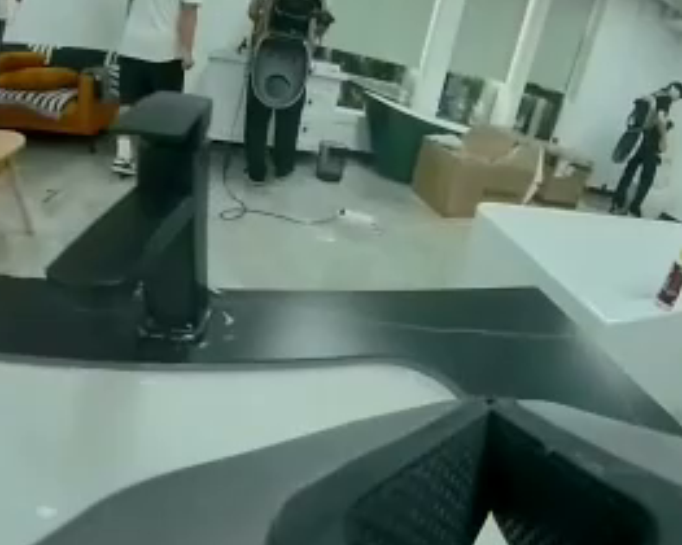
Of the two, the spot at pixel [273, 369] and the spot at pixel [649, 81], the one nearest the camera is the spot at pixel [273, 369].
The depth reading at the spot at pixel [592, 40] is ten feet.
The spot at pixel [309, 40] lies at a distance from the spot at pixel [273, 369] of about eight feet.
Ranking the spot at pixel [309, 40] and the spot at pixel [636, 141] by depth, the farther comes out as the spot at pixel [636, 141].
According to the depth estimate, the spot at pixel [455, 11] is ten feet from the camera.
